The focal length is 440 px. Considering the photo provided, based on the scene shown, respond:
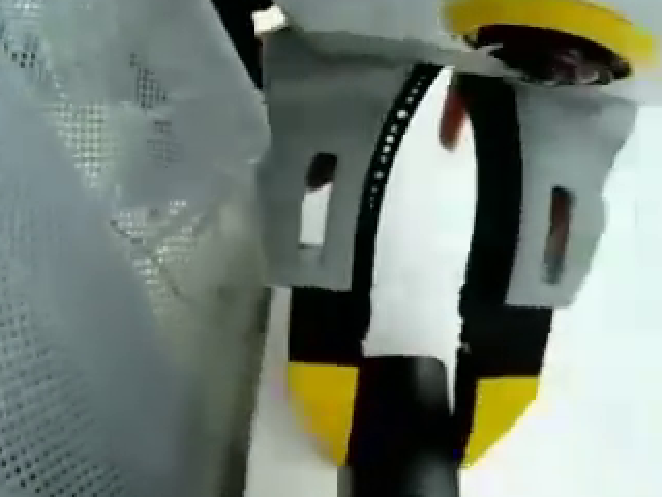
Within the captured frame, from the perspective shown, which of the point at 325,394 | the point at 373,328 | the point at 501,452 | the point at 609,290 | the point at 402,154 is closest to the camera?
the point at 325,394

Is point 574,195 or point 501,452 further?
point 501,452

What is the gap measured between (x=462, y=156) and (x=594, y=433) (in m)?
0.204

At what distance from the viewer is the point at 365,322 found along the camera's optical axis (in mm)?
118

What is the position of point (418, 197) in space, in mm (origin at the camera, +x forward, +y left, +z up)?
(256, -51, 31)

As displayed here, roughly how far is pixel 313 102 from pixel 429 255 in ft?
0.456

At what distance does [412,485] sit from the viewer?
12.4 centimetres

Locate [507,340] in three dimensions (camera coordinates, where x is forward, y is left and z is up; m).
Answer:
(0.116, -0.050, -0.025)

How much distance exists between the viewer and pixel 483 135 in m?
0.111

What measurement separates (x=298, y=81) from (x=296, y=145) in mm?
16

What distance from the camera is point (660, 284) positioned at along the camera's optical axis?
0.218 m

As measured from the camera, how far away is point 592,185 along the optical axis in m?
0.100

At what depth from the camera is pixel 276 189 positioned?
0.109 m

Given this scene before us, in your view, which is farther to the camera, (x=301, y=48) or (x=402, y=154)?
(x=402, y=154)

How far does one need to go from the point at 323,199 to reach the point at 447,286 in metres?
0.087

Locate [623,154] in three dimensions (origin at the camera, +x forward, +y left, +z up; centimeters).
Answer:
(33.9, -26.1, 10.7)

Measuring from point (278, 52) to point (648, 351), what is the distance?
21.8cm

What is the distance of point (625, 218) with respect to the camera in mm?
263

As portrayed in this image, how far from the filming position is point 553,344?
0.183 meters

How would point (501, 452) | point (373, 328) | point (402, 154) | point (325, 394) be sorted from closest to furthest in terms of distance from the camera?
point (325, 394)
point (501, 452)
point (373, 328)
point (402, 154)

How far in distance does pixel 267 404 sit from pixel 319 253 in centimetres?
7.9

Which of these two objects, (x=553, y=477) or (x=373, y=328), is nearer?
(x=553, y=477)

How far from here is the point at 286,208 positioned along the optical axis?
11.0 centimetres
